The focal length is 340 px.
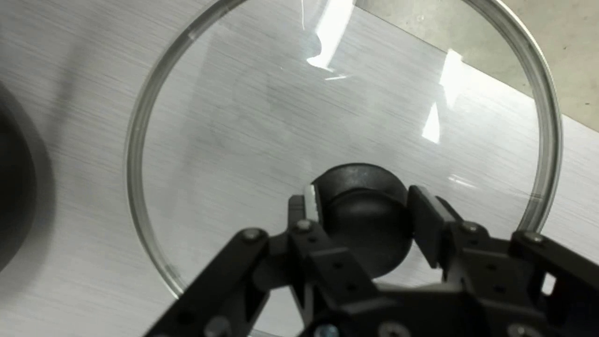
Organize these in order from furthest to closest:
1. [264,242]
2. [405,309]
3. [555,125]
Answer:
[555,125], [264,242], [405,309]

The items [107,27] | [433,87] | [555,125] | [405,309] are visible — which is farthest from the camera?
[433,87]

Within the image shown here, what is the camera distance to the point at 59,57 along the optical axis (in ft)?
0.941

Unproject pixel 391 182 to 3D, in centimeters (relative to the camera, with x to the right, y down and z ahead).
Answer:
(4.4, 0.6, 16.3)

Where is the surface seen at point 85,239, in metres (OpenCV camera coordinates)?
(-0.209, 0.069, 0.336)

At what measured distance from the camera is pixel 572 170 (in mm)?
358

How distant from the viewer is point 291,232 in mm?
123

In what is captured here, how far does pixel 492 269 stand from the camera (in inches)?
3.75

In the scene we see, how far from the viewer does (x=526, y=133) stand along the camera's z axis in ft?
1.110

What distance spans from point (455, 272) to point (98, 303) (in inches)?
14.61

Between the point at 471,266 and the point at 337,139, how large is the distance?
0.776 feet

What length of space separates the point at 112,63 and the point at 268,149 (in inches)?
5.91

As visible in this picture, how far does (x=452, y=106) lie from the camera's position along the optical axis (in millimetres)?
326

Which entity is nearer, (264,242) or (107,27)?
(264,242)

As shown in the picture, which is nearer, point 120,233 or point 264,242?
point 264,242

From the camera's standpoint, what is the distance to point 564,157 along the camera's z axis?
1.160 feet

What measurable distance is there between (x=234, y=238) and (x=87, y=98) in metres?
0.256

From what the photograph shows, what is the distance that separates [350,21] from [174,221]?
0.247 metres

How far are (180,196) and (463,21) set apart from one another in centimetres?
30.4

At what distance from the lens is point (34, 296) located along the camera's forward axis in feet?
1.149

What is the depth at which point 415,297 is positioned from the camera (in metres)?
0.094

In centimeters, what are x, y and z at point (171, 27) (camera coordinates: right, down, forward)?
(-10.7, -11.9, 28.8)

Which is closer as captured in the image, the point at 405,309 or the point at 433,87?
the point at 405,309
